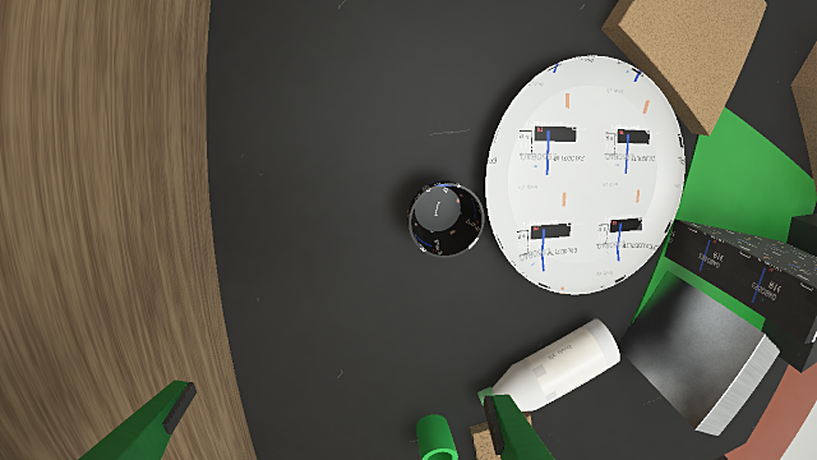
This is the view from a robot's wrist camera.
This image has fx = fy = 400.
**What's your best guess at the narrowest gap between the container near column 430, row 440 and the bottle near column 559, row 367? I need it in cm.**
Around 4.0 cm.

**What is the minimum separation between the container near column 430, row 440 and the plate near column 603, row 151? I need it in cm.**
Around 16.0 cm.

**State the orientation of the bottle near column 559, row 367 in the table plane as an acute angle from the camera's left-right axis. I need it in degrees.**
Around 26°.

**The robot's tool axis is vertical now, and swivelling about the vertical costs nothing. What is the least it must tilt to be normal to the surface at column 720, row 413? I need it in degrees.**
Around 0°.

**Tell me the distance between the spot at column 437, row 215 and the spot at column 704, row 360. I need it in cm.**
Around 25.6 cm.

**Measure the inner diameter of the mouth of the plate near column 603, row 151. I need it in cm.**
Around 18.9 cm.

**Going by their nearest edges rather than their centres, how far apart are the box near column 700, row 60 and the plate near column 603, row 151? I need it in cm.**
Around 0.8 cm.

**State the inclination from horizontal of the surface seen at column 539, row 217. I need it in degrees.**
Around 0°.

